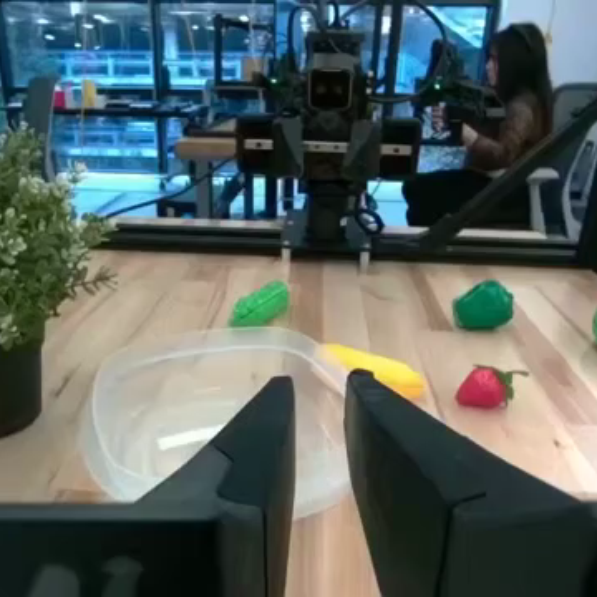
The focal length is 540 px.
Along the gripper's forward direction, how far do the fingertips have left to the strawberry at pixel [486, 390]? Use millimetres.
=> 274 mm.
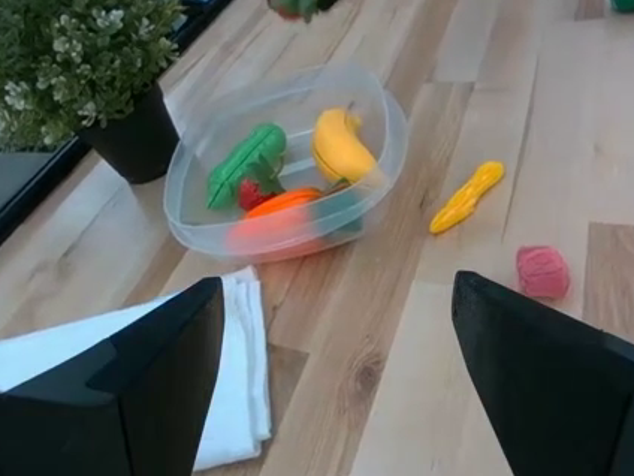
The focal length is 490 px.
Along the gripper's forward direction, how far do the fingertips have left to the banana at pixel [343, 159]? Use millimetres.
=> 233 mm.
